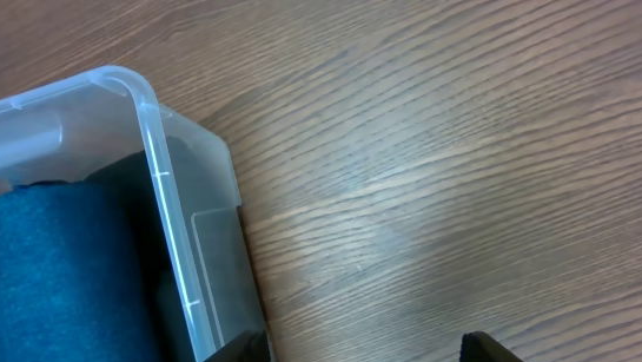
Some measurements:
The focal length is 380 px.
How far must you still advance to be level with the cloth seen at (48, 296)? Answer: 11.7 centimeters.
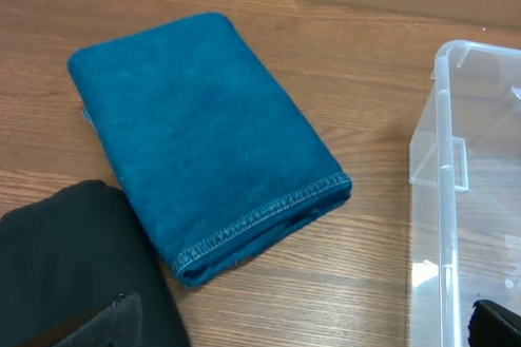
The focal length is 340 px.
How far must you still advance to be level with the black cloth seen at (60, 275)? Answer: 15.8 centimeters.
